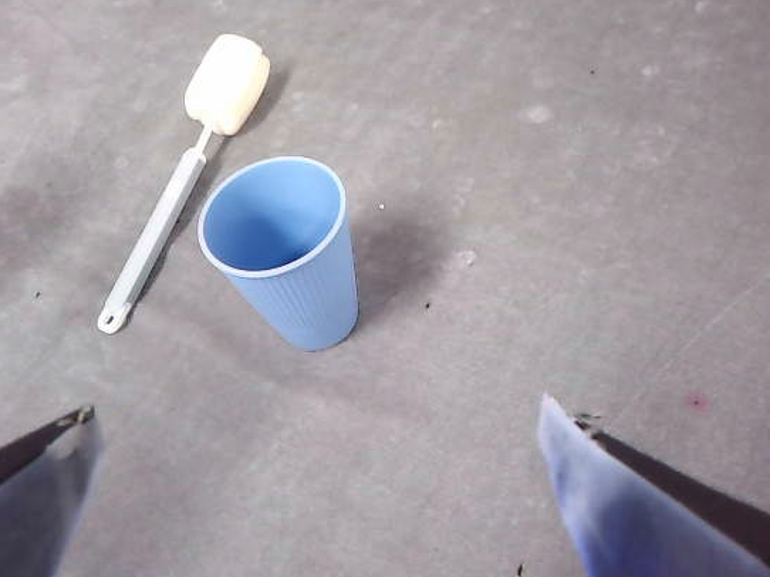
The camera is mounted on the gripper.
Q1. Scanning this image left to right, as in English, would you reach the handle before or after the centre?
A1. Before.

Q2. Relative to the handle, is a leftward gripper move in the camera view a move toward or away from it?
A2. Toward.

